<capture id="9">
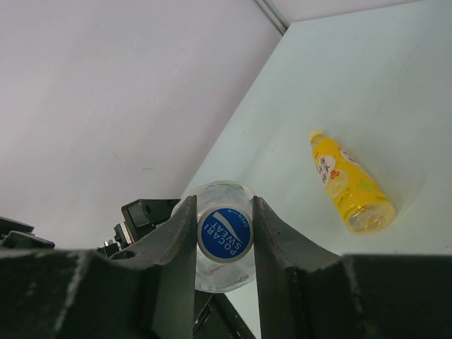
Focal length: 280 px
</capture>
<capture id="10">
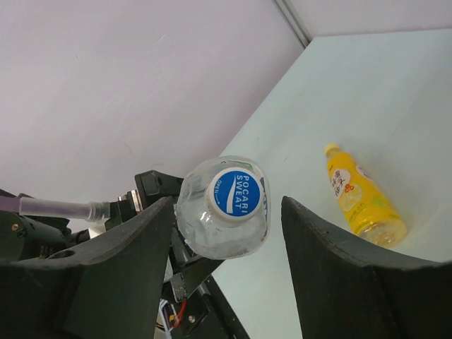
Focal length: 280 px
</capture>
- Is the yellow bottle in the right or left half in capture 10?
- right
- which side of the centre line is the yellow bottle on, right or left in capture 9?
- right
